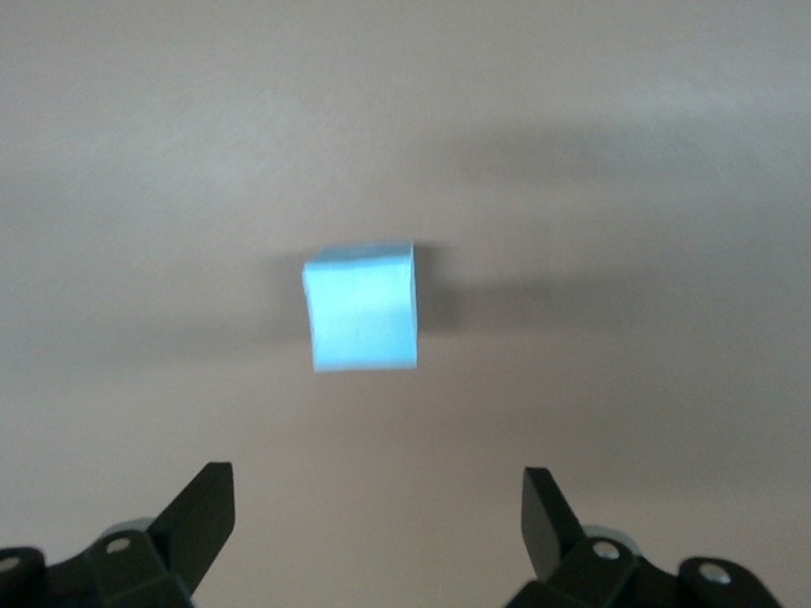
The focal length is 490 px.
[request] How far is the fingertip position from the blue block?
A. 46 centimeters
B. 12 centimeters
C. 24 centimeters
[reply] B
